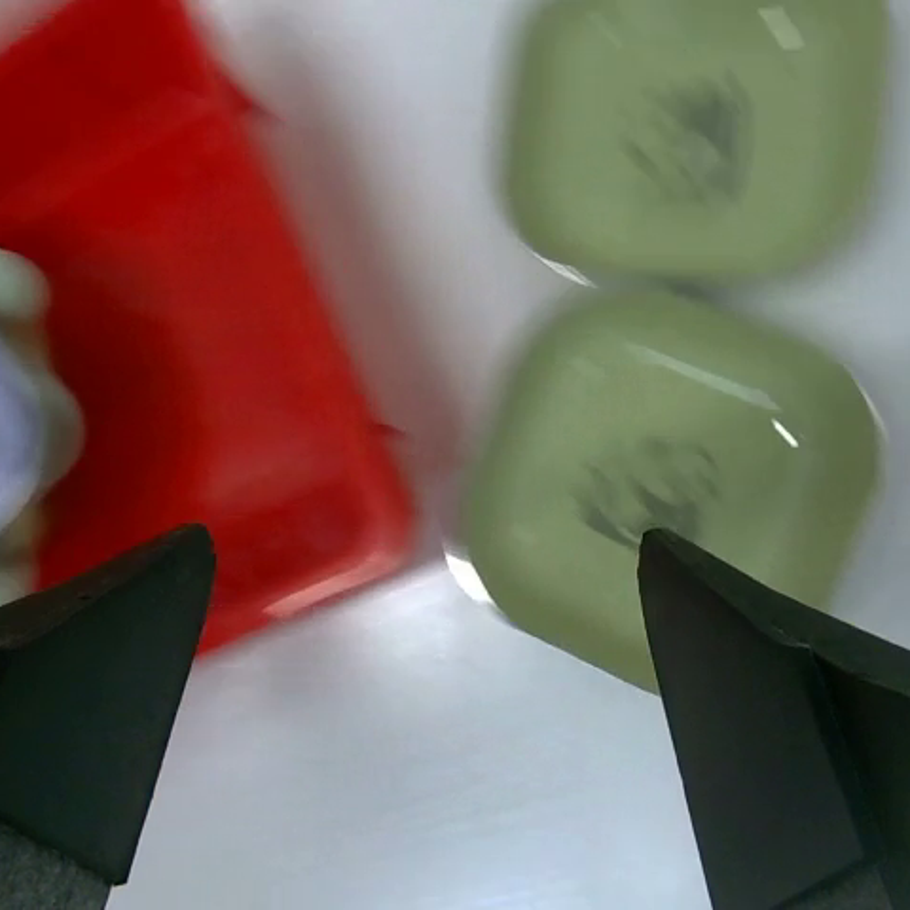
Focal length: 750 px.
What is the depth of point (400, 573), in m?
0.352
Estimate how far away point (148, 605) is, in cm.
12.0
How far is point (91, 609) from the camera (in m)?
0.101
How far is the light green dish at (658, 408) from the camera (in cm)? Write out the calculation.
True span ≈ 15.6 cm
Opposite edges: (496, 418), (843, 566)
Apparent span = √((843 − 496)² + (566 − 418)²) = 377 px
Depth = focal length × true span / apparent span = 750 × 15.6 / 377 = 31.0 cm
